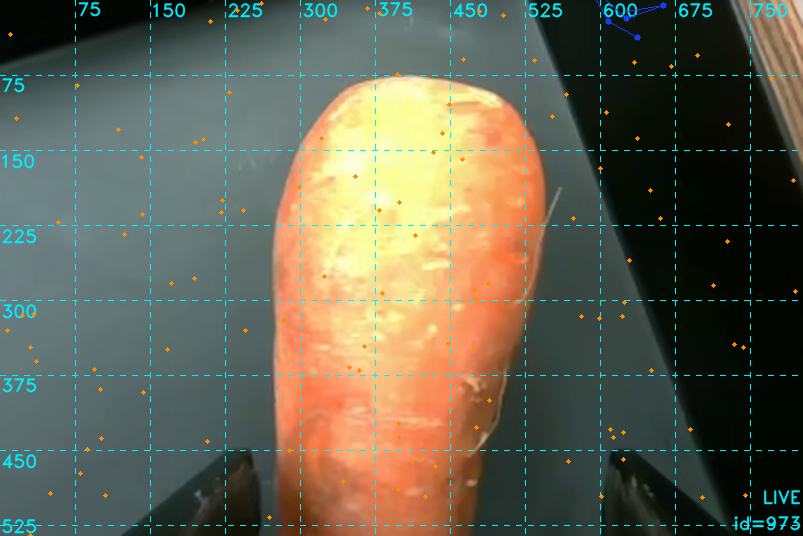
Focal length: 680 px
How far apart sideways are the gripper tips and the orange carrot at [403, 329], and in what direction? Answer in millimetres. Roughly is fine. Left by 3 millimeters.
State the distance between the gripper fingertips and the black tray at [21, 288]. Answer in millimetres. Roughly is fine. 79 millimeters.
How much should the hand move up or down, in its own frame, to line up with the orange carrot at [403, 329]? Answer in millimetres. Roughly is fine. Up by 25 millimeters.
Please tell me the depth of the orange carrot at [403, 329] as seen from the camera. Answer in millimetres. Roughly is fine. 86 millimeters.
